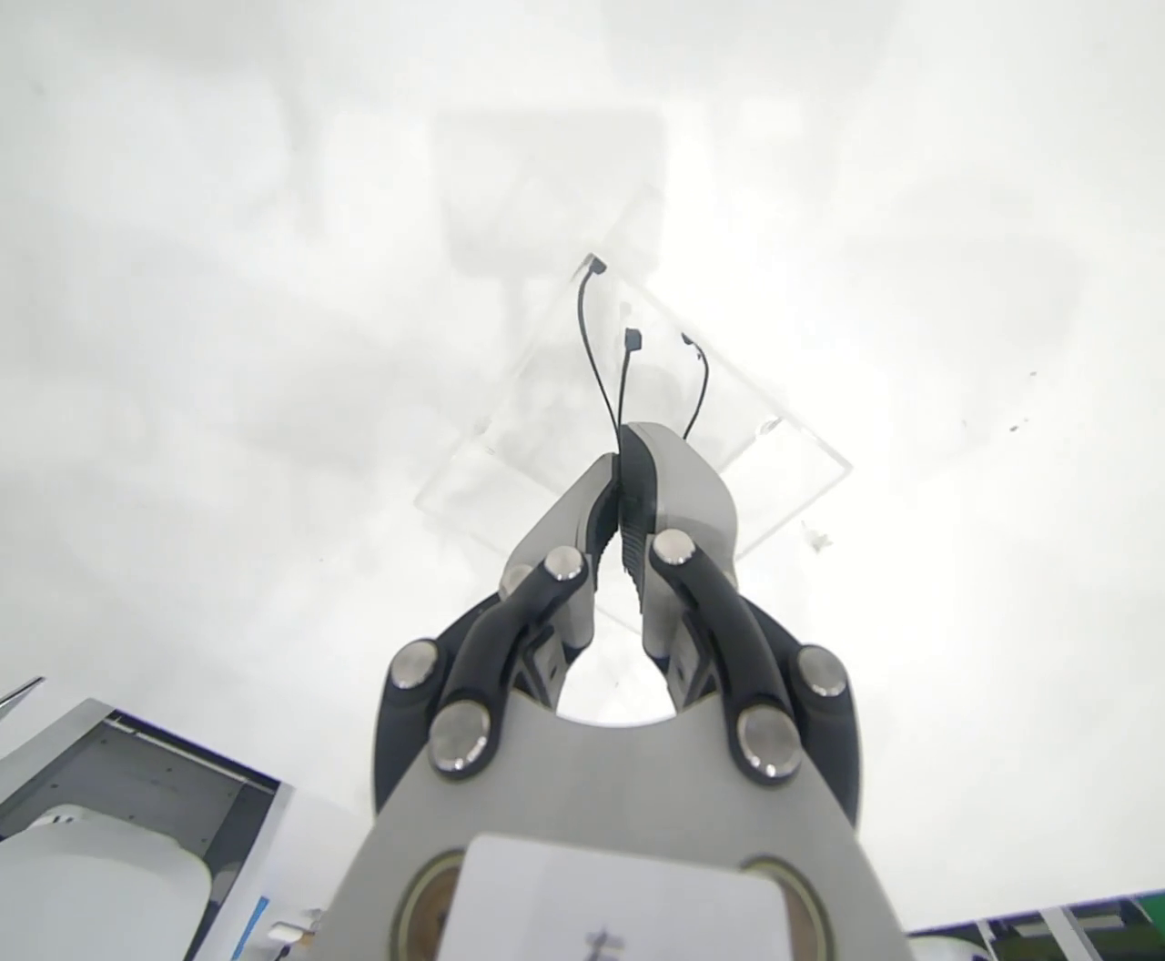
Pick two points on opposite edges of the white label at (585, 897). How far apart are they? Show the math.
Actual span ~ 3.6 cm
Endpoints: (454, 897), (783, 897)
Span in pixels = 783 - 454 = 329 px
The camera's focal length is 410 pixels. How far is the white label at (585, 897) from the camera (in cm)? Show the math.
Depth = focal length * actual span / span in pixels = 410 * 3.6 / 329 = 4.5 cm
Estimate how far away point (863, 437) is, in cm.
15.2
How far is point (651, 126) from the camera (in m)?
0.11
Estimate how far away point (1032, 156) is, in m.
0.11
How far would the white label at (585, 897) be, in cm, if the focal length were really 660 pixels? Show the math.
Depth = focal length * actual span / span in pixels = 660 * 3.6 / 329 = 7.2 cm
